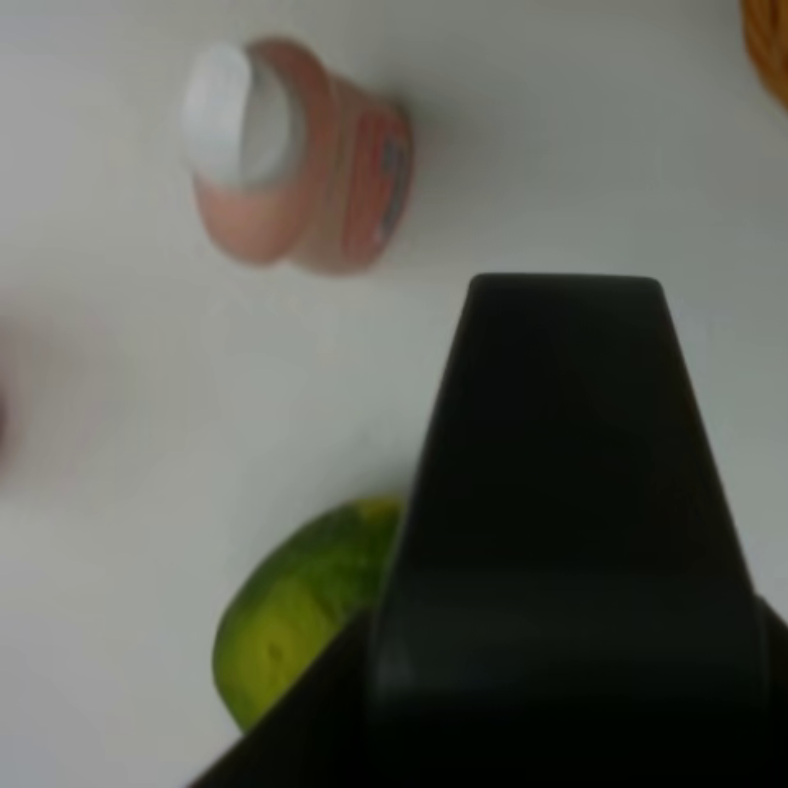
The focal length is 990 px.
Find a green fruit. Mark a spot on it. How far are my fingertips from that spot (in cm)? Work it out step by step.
Where the fingertips would meet: pixel (561, 655), depth ≈ 12.0 cm
Green fruit: pixel (322, 575), depth ≈ 27.4 cm
Ahead = object depth - fingertip depth = 27.4 - 12.0 = 15.4 cm
Right of the fingertips ≈ -6.0 cm
Down from the fingertips ≈ 1.7 cm
Straight-line distance = √(ahead² + right² + down²) = √(15.4² + (-6.0)² + 1.7²) = 16.6 cm
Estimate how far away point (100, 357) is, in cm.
33.2
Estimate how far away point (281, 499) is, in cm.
33.2
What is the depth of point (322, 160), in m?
0.237
